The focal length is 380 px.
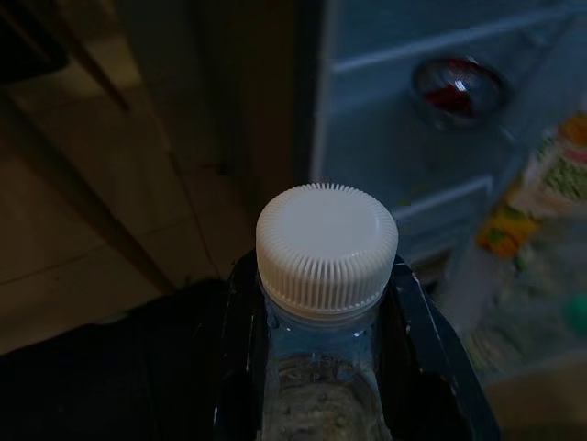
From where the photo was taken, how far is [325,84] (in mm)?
297

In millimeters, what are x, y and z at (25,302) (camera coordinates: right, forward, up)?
(-627, 858, -192)

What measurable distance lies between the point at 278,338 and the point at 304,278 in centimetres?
2.1

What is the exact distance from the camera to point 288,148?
0.367 m

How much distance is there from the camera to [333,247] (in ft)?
0.224

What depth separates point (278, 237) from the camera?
7.1cm

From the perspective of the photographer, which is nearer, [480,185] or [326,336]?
[326,336]

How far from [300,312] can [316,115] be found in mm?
272

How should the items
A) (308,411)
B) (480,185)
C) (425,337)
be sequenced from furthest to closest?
(480,185)
(308,411)
(425,337)

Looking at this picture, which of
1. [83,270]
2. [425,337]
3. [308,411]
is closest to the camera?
[425,337]

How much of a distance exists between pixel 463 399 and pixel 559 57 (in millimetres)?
632

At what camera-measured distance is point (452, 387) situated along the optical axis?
61 millimetres

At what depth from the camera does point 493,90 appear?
582mm

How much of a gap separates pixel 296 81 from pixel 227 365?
0.269m

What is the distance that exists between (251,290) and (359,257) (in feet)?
0.074

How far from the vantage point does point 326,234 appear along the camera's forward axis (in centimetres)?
7.1

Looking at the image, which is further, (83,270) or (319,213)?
(83,270)

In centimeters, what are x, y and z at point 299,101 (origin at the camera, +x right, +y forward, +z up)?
(0.2, 31.2, 9.8)

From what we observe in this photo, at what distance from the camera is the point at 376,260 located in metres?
0.068

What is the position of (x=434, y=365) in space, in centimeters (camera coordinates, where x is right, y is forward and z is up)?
(2.3, 6.3, -2.5)

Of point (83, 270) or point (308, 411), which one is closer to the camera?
point (308, 411)

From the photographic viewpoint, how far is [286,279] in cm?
6.8

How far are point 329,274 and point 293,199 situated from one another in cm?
2.0
